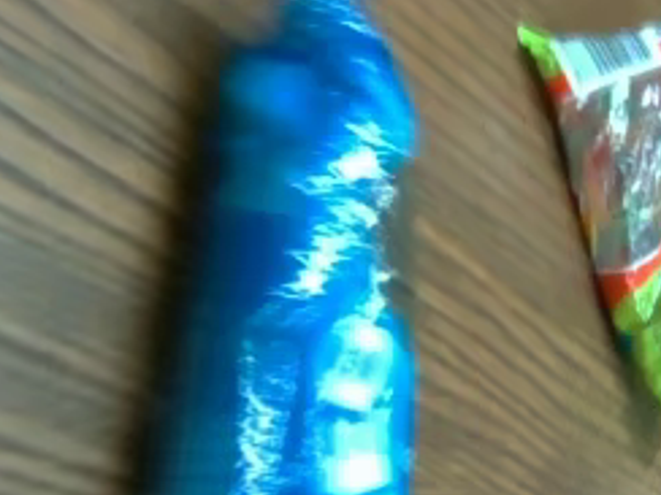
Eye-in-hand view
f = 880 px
Find the depth of the spot at <71, 404>. Give it in cm. Roughly is fine. Answer in JSON.
Answer:
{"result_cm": 16}
For this image, determine the depth of the spot at <4, 342>. Give it in cm. Roughly is fine. Answer in JSON.
Answer:
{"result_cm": 16}
I want to know how far the spot at <66, 123> is from the camera. Give it in cm. Roughly is fine. Answer in JSON.
Answer:
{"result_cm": 17}
Out of the spot at <548, 444> and the spot at <310, 350>, which is closer in? Answer in JSON.
Answer:
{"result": "spot at <310, 350>"}
Please estimate how far the spot at <4, 342> lies from the spot at <310, 350>. Give it in cm. Roughly is fine. Answer in JSON.
Answer:
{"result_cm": 5}
How far back from the lens is the spot at <69, 106>? Give it in cm. Roughly is fine. Answer in JSON.
Answer:
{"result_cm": 18}
